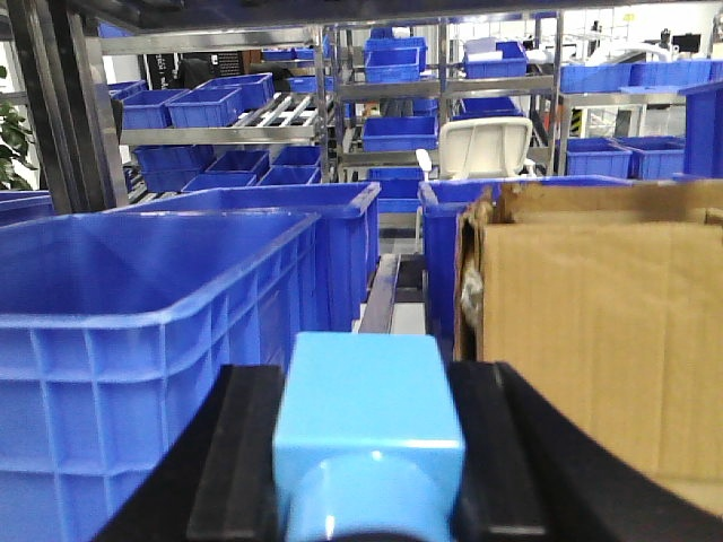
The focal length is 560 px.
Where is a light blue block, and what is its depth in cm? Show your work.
Pixel: (369, 443)
Edge pixels: (275, 437), (462, 437)
Span in pixels = 462 - 275 = 187 px
Physical span: about 2.9 cm
Depth = focal length * physical span / span in pixels = 560 * 2.9 / 187 = 8.7 cm
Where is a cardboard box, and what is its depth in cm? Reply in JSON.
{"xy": [601, 304], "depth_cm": 34.3}
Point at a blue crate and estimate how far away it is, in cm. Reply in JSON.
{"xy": [121, 322], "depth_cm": 26.1}
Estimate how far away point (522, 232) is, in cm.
34.6
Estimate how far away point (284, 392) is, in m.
0.101
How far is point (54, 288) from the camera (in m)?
0.657
